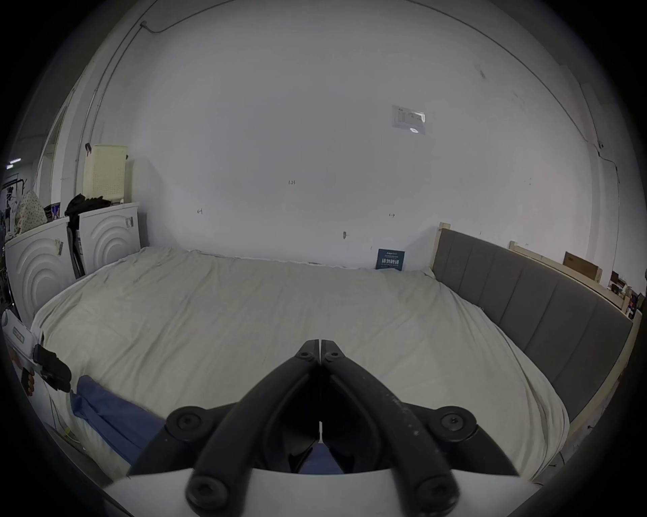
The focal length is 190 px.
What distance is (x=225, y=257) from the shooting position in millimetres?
1021

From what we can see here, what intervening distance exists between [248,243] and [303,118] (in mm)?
843

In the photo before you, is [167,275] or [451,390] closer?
[451,390]

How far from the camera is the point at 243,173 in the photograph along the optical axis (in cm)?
102.9

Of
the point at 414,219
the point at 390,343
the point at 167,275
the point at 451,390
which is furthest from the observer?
the point at 414,219

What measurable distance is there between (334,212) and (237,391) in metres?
0.991

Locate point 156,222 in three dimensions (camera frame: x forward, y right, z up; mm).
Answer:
(1114, -1321, 290)

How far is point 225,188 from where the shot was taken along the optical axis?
1055 mm

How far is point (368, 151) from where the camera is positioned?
986mm

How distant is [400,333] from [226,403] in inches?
19.59

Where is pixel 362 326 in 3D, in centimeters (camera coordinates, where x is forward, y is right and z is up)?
(55.8, 12.0, -20.9)

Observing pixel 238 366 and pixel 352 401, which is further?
pixel 238 366

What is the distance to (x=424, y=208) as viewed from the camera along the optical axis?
1.071 meters

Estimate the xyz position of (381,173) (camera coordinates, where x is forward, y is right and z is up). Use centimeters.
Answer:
(102.2, 34.1, 50.3)

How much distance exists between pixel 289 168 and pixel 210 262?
69.3 centimetres

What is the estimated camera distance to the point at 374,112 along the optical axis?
0.907m

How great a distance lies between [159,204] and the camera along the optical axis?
1.077m

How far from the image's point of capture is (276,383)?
0.210 ft

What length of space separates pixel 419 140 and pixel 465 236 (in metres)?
0.658

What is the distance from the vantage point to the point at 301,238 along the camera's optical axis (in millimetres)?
1139

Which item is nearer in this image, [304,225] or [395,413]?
[395,413]

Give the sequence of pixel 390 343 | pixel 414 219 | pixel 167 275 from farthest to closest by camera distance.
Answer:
pixel 414 219 > pixel 167 275 > pixel 390 343

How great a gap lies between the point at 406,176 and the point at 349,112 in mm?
522
